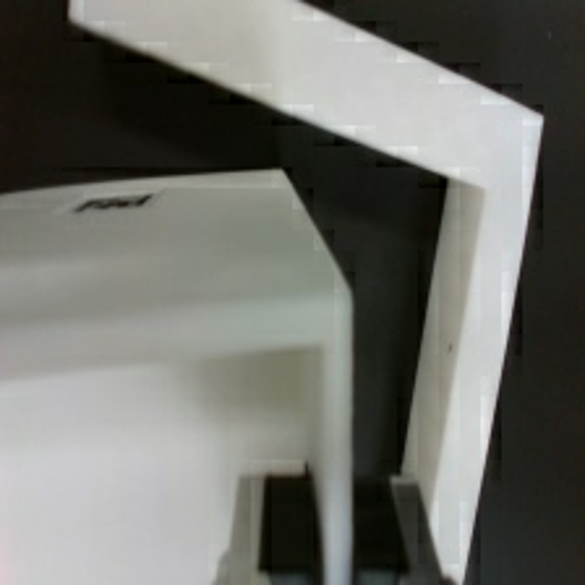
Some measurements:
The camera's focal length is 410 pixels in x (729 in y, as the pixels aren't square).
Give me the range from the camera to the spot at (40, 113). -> 16.3 centimeters.
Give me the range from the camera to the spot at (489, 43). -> 18.3 centimeters.
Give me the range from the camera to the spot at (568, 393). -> 21.1 centimeters.
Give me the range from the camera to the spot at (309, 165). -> 18.0 centimeters.
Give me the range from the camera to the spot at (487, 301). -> 16.5 centimeters.
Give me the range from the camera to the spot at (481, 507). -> 21.3 centimeters.
